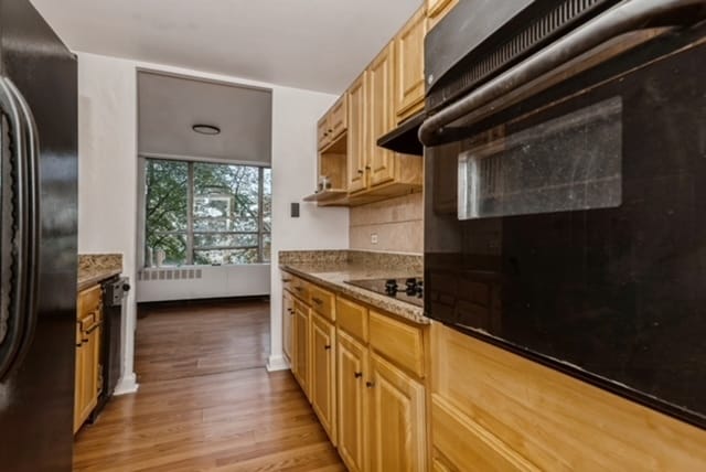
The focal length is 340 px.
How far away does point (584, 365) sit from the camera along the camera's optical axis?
0.47 meters

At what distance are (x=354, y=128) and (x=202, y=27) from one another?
1.14m

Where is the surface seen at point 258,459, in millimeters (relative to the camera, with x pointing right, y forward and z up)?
(-468, 1693, -1108)

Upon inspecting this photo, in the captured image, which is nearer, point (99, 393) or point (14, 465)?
point (14, 465)

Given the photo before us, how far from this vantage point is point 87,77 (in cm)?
246

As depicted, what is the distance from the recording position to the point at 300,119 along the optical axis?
3.02 metres

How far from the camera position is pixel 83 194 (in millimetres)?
2434

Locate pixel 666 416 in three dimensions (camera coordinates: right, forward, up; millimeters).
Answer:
(385, 418, -221)

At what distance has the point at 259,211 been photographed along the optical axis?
6.17 m

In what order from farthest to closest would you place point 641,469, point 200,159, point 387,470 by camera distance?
1. point 200,159
2. point 387,470
3. point 641,469

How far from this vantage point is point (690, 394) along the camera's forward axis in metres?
0.37

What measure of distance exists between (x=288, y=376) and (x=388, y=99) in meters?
2.16

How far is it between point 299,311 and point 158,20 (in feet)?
6.59

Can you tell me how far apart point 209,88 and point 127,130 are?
92cm

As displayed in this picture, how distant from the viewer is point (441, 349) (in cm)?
90

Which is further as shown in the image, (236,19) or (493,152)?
(236,19)

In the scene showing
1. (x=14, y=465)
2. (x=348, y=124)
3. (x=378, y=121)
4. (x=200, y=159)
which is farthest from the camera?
(x=200, y=159)

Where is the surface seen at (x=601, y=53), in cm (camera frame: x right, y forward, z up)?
(32, 44, 24)

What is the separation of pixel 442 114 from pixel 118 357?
2.58 metres

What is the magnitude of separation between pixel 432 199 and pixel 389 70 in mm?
1145

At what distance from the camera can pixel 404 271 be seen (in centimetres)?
213

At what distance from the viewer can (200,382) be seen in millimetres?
2582

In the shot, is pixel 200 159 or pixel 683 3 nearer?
pixel 683 3
